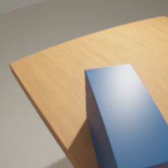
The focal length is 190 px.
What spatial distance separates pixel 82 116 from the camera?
30.3cm

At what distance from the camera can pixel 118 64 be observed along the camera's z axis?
420 millimetres

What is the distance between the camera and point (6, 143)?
1.183 meters

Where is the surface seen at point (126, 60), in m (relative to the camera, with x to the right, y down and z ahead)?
(0.101, -0.056, 0.432)

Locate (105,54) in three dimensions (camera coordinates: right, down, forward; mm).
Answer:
(52, -73, 455)

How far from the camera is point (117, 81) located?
8.61 inches

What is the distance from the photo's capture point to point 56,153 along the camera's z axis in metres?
1.120

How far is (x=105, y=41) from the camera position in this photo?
1.680 ft

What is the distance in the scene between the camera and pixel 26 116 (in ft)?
4.493

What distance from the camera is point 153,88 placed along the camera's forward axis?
354 millimetres

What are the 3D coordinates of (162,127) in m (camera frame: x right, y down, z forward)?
(0.077, 0.039, 0.165)

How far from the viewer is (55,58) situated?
1.479 feet
